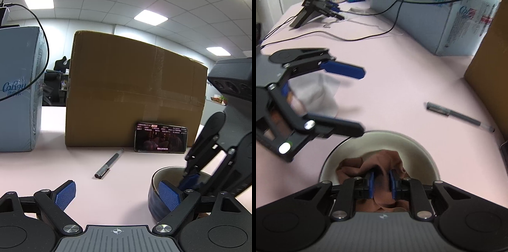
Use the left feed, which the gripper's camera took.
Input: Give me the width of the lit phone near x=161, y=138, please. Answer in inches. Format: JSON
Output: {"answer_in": 2.9}
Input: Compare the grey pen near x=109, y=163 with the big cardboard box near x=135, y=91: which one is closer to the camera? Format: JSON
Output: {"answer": "grey pen"}
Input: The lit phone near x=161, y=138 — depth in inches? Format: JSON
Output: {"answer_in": 16.0}
